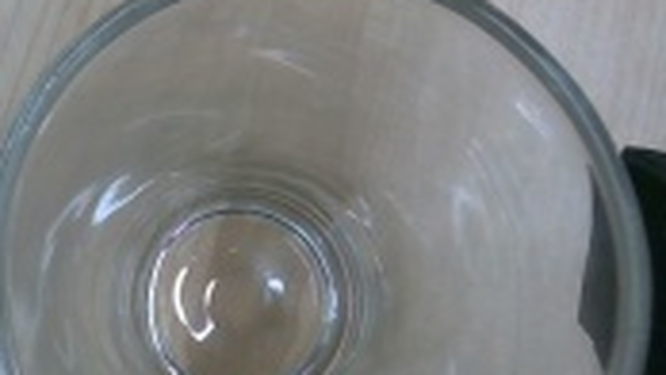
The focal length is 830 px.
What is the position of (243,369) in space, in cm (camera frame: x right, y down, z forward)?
(-1.9, 3.8, 17.4)

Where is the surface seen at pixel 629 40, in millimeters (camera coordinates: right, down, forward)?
(70, -36, 212)

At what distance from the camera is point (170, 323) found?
17.3 cm

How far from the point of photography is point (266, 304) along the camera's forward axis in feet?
0.58

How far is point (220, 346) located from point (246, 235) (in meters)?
0.02

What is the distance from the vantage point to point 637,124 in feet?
0.69

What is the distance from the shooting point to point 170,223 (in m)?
0.17

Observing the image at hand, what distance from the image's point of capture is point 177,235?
173mm

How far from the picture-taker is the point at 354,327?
174 millimetres

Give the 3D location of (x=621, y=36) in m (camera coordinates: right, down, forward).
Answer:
(0.068, -0.036, 0.212)

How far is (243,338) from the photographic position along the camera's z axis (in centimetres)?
17.5

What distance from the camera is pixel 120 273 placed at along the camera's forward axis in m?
0.16

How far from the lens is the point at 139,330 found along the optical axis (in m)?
0.17
